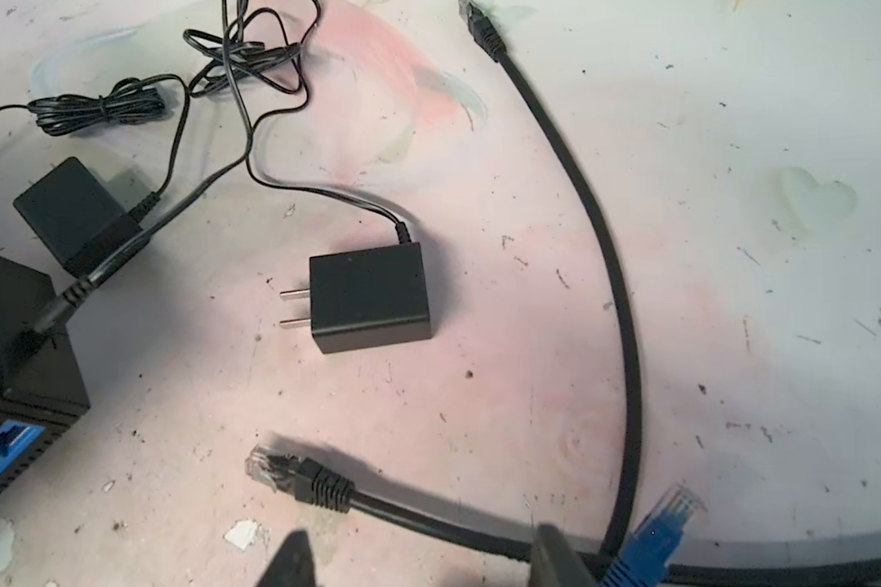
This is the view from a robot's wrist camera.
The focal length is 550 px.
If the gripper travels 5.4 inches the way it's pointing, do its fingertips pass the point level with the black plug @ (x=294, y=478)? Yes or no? yes
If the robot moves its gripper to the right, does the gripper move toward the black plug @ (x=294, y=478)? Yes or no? no
